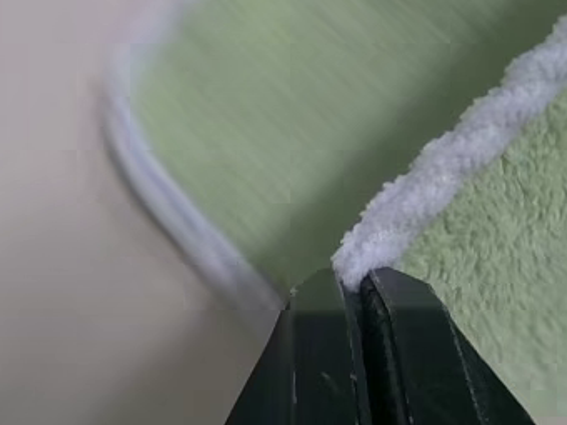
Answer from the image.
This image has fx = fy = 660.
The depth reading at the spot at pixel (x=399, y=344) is 72 mm.
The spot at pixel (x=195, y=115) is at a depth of 173 mm.
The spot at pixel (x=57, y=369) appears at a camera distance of 155 mm.
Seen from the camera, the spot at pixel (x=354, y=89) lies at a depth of 164 mm.
